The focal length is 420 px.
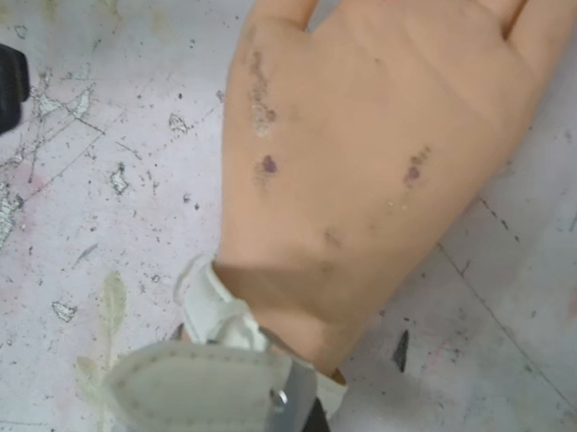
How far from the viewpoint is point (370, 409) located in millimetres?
145

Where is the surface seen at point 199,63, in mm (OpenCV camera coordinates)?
(-39, -63, 181)

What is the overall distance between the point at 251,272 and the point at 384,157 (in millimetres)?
45

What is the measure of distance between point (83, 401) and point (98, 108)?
4.94 inches

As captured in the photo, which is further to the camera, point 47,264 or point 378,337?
point 47,264

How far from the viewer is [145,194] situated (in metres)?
0.187

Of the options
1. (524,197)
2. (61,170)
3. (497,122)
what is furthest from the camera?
(61,170)

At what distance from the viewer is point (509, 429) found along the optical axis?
0.428 ft

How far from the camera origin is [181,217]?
0.587ft

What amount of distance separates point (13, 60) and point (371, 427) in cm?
14.0

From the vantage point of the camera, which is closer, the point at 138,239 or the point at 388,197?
the point at 388,197

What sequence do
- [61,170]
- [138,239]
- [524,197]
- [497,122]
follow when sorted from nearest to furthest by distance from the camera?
[497,122], [524,197], [138,239], [61,170]

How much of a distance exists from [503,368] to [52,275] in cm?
19.4

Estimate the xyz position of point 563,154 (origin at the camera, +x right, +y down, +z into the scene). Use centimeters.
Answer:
(8.5, -1.8, 12.8)

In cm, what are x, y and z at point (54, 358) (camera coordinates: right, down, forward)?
(-10.9, 6.1, 20.0)

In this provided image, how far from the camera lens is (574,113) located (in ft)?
0.420

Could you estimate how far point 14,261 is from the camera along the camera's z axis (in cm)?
21.5

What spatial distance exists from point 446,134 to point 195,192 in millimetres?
108

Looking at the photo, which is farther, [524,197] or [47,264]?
[47,264]

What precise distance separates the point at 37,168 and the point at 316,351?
0.589 feet

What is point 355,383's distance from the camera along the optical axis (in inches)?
5.82

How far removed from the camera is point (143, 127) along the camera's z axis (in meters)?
0.190

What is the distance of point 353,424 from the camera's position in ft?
0.483
